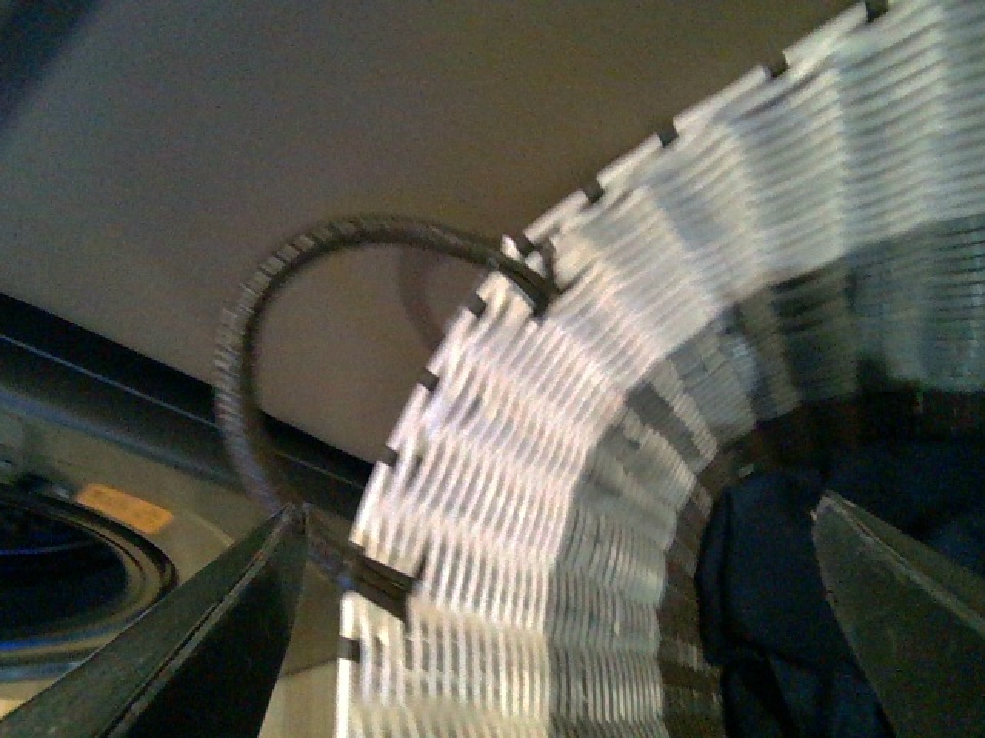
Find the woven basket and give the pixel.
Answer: <539, 509>
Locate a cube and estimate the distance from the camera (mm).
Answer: not in frame
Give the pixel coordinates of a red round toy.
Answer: red round toy not visible
